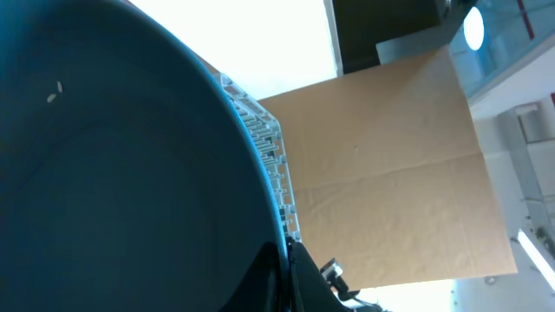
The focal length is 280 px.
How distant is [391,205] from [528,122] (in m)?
2.884

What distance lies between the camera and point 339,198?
3.580 feet

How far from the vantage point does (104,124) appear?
0.407ft

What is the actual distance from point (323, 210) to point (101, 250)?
102.6 cm

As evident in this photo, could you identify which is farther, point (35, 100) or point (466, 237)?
point (466, 237)

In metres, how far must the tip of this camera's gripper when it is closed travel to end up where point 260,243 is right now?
0.009

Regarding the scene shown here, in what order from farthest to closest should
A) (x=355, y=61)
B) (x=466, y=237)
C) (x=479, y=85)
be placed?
1. (x=479, y=85)
2. (x=355, y=61)
3. (x=466, y=237)

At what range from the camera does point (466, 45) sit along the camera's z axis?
262.4cm

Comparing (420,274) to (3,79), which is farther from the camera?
(420,274)

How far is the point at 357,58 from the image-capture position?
3.483ft

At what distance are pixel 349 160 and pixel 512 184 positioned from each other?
305.7 cm

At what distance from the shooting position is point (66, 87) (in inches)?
4.80

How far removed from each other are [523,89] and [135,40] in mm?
2795

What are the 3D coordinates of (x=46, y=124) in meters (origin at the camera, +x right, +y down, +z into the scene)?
(-0.106, -0.015, 0.126)

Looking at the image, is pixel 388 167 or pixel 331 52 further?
pixel 388 167

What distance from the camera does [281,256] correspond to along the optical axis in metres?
0.080

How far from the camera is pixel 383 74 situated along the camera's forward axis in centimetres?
107.4

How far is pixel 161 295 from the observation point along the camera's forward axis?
0.118 m

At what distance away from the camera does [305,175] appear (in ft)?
3.728

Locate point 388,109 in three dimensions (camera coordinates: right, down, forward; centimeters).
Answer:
(40.9, -17.8, 105.9)

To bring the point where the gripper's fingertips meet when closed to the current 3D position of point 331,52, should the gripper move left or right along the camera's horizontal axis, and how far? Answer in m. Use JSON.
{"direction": "right", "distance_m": 0.178}

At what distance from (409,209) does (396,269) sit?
0.735 feet

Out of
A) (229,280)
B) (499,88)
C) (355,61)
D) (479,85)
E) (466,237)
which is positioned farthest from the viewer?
(479,85)

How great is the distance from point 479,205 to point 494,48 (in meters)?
2.019

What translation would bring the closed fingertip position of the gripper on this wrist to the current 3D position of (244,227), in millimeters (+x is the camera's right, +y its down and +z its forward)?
(-12, -7, 10)

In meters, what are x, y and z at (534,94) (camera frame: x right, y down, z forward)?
(2.038, -0.501, 2.227)

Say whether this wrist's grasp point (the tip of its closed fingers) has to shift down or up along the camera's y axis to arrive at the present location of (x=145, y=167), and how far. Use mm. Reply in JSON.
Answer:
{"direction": "up", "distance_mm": 29}
